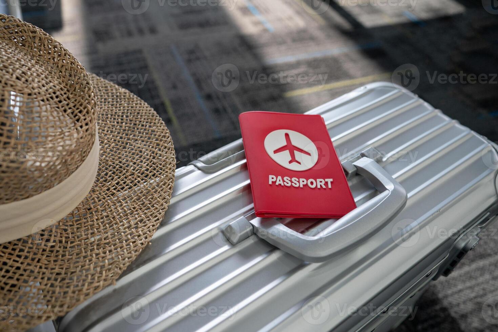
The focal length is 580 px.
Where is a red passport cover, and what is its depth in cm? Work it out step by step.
Pixel: (293, 166)
Edge pixels: (250, 112), (334, 217)
Size in the image = √((334 − 250)² + (217 − 112)²) = 134 px
Real size ≈ 14.5 cm
Distance = focal length × real size ÷ size in the image = 580 × 14.5 ÷ 134 = 62.8 cm
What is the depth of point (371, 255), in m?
0.58
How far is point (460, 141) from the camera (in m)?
0.70
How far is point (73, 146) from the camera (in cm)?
50.0
